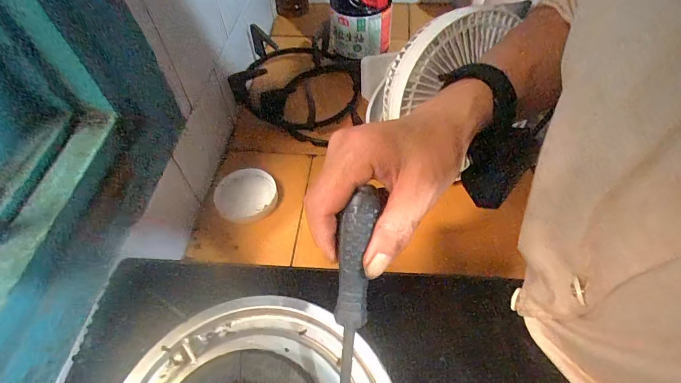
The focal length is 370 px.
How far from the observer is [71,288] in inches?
11.08

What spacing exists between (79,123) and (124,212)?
8.4 cm

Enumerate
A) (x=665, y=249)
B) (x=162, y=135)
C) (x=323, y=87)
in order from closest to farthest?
(x=665, y=249), (x=162, y=135), (x=323, y=87)

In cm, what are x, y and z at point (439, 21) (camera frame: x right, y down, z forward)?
(10.4, -17.9, 38.9)

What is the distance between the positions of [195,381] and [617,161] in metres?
0.276

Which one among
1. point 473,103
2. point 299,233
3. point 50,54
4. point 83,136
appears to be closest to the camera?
point 473,103

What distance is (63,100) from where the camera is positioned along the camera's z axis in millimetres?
306

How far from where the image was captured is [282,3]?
73.6 centimetres

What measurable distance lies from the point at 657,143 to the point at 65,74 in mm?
392

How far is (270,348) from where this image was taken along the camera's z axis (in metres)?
0.286

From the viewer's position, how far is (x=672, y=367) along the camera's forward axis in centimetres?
17.1

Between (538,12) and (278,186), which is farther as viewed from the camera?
(278,186)

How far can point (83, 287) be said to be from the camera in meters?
0.292

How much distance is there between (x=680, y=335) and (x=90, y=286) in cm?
37.6

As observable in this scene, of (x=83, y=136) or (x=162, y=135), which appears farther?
(x=162, y=135)

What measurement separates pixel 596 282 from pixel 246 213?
37.6cm

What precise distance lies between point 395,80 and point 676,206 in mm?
285

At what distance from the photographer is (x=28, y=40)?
27.3 cm

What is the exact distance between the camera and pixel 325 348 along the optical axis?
28.6 centimetres

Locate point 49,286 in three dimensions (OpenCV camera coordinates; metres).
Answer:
(-0.209, 0.068, 0.266)

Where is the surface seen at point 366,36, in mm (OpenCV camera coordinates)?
(44, -264, 631)

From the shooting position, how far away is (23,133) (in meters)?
0.291

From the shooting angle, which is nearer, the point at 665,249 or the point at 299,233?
the point at 665,249
